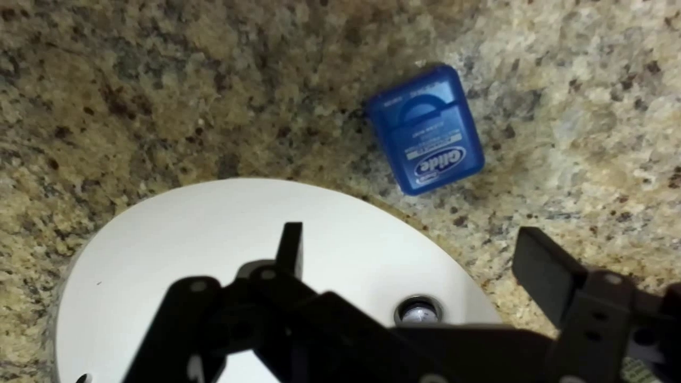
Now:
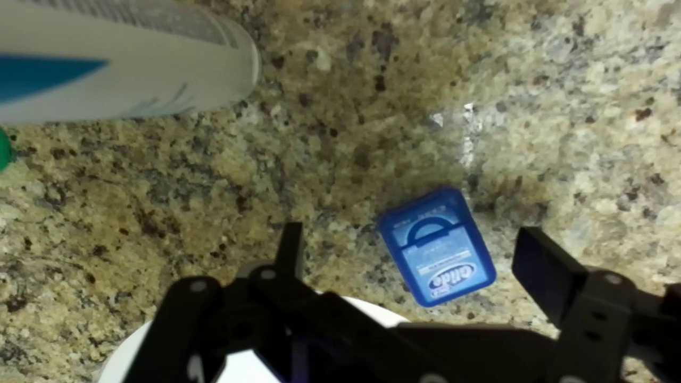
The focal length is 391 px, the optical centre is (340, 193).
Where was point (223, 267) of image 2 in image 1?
[199, 154]
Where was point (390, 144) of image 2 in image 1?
[384, 18]
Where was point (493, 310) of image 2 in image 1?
[476, 204]
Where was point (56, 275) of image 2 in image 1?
[14, 160]
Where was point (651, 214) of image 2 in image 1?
[642, 105]
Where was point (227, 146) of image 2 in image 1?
[204, 12]
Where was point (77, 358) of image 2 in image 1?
[43, 251]
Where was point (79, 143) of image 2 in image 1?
[32, 3]
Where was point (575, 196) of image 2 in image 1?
[571, 83]
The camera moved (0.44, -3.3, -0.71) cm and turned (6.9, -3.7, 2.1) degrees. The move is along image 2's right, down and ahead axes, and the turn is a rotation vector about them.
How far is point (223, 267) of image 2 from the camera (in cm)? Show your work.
In image 1: (199, 154)
Lens distortion: small
Corrected for the turn = (199, 154) rotated by (-6.9, 3.7, -2.1) degrees = (227, 206)
Shift in y = 206 - 267 = -61 px
Pixels from centre = 206 - 193 = 13 px
Depth = (focal length × move down - pixels from centre × move ahead) / shift = (391 × (-3.3) - 13 × (-0.71)) / (-61) = (-1290.3 - (-9.23)) / (-61) = -1281.07 / (-61) = 21.0 cm
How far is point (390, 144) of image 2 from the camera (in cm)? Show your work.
In image 1: (384, 18)
Lens distortion: small
Corrected for the turn = (384, 18) rotated by (-6.9, 3.7, -2.1) degrees = (402, 69)
Shift in y = 69 - 144 = -75 px
Pixels from centre = 69 - 193 = -124 px
Depth = (focal length × move down - pixels from centre × move ahead) / shift = (391 × (-3.3) - (-124) × (-0.71)) / (-75) = (-1290.3 - 88.04) / (-75) = -1378.34 / (-75) = 18.4 cm
